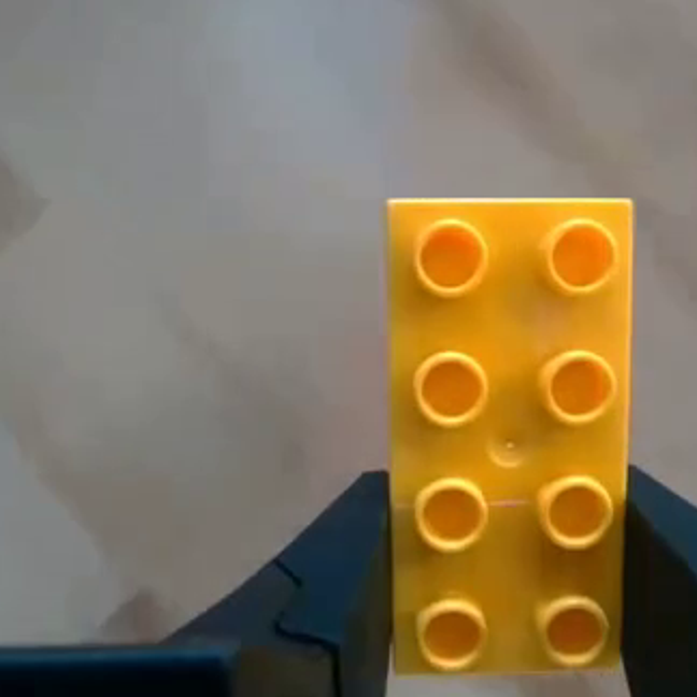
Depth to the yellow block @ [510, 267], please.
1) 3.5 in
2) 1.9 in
1) 3.5 in
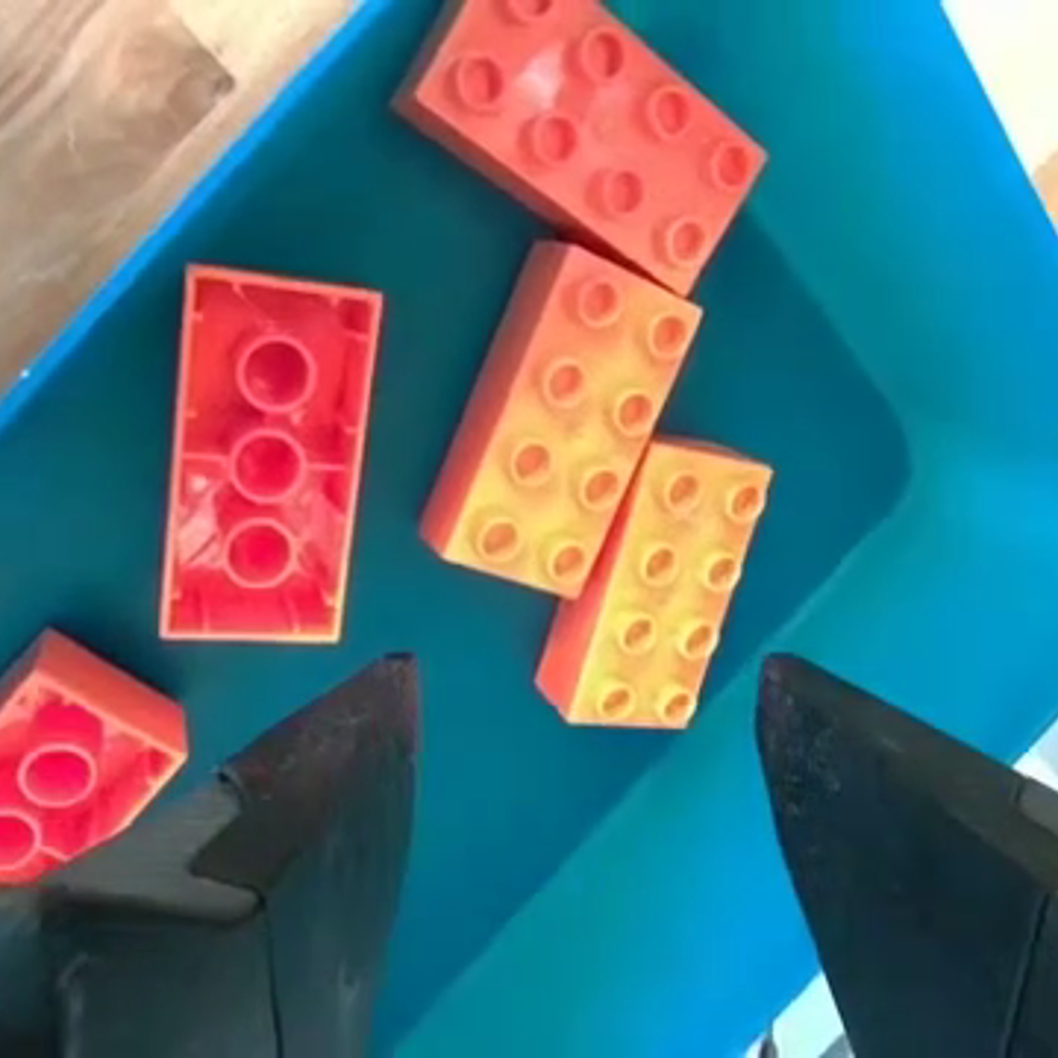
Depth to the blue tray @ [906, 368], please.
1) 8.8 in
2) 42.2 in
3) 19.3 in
1) 8.8 in
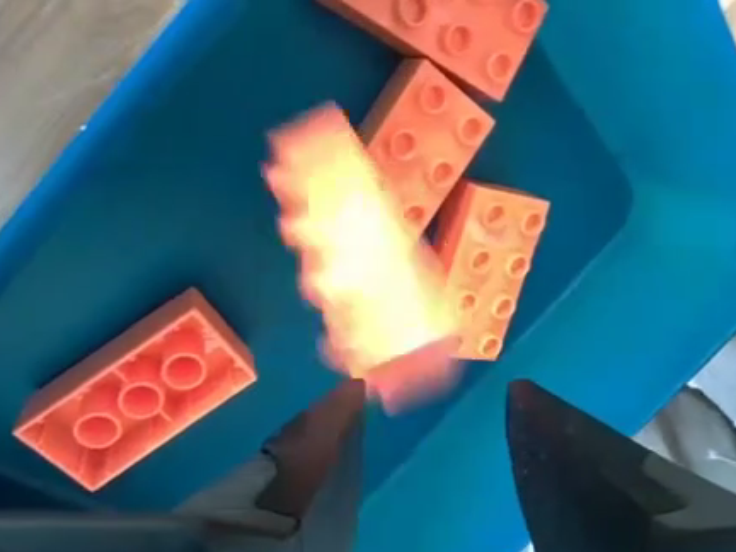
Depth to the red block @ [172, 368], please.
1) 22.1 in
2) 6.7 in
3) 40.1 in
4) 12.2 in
2) 6.7 in
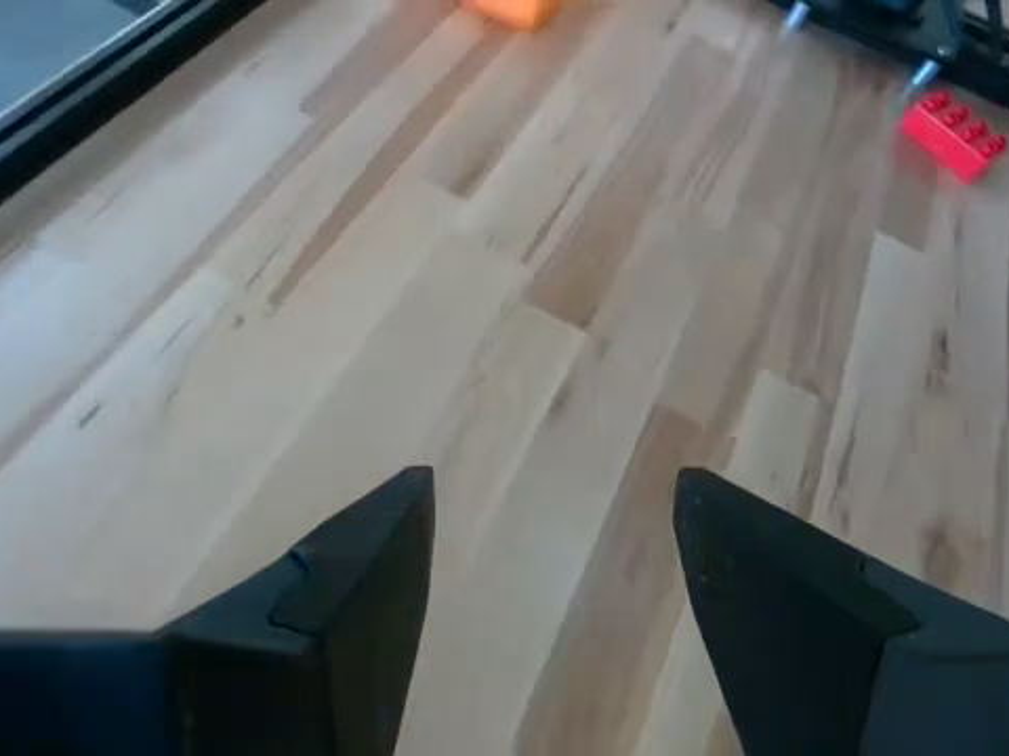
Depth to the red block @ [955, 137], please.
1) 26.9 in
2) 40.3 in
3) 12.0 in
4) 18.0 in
4) 18.0 in
